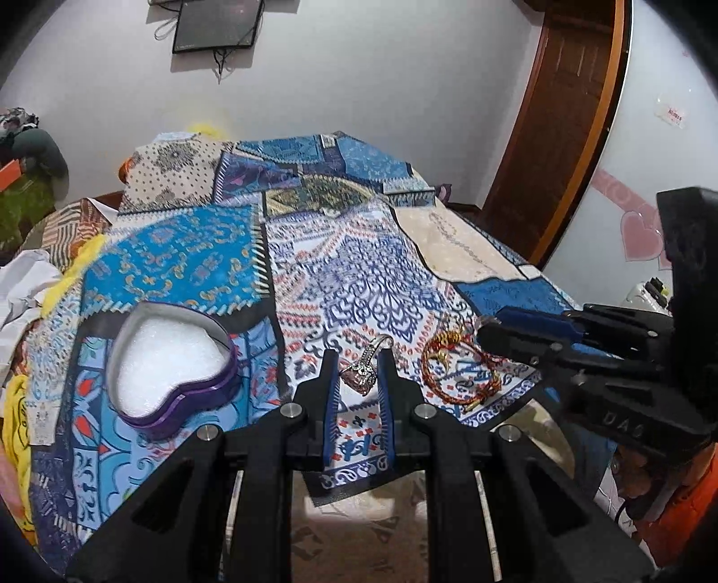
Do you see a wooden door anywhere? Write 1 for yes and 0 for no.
1

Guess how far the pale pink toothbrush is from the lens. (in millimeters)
not in the image

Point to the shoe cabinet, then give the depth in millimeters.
can't see any shoe cabinet

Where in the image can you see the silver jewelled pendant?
359,376

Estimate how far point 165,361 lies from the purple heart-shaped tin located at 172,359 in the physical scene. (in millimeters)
6 millimetres

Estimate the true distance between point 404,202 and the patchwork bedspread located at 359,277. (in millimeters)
456 millimetres

